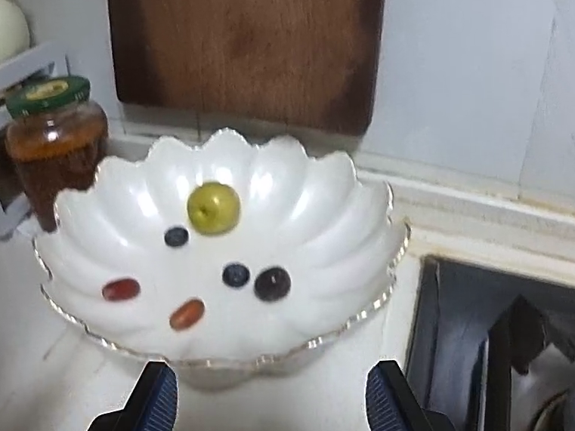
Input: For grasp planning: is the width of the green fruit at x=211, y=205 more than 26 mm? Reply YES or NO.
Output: YES
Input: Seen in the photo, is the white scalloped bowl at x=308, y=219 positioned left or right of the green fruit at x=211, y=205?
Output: right
